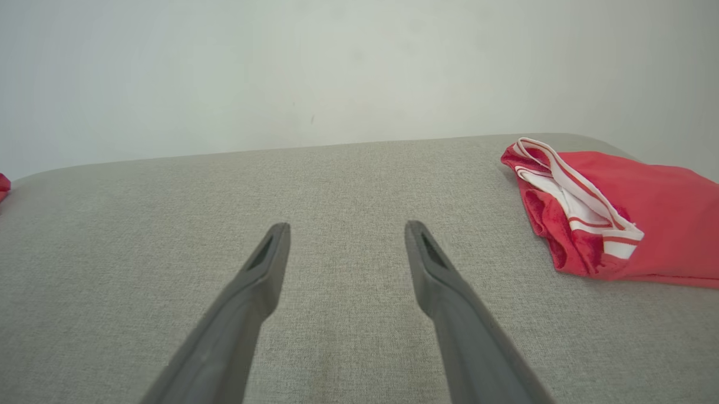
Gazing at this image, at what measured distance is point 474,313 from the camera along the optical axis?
7.0 cm

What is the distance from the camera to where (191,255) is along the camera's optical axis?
241mm

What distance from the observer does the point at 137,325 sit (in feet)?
0.631

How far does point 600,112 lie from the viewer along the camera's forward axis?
1.920ft

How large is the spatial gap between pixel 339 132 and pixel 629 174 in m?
0.486

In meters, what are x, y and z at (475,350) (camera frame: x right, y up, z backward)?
(0.026, -0.033, -0.062)

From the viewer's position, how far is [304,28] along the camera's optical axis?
1.765 feet

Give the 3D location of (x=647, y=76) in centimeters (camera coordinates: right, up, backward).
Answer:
(55.3, 24.1, -54.8)

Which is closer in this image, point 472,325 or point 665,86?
point 472,325

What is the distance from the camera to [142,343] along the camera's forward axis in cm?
18.1

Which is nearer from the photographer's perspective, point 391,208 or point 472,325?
point 472,325

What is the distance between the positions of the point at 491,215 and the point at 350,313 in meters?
0.158

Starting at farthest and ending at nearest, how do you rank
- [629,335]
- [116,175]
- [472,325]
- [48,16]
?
[48,16], [116,175], [629,335], [472,325]

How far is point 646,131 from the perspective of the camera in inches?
23.57

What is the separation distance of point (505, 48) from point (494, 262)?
0.488 metres

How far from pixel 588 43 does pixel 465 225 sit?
52.5 cm

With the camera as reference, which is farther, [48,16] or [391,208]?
[48,16]

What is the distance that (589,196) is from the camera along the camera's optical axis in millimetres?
228

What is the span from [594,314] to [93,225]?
1.470 ft

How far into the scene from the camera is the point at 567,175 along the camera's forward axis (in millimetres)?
251

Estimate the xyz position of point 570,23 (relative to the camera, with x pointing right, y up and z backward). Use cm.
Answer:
(37.1, 31.4, -51.5)

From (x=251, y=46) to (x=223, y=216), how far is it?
41.2cm

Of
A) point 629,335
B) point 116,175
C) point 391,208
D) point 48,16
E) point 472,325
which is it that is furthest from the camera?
point 48,16
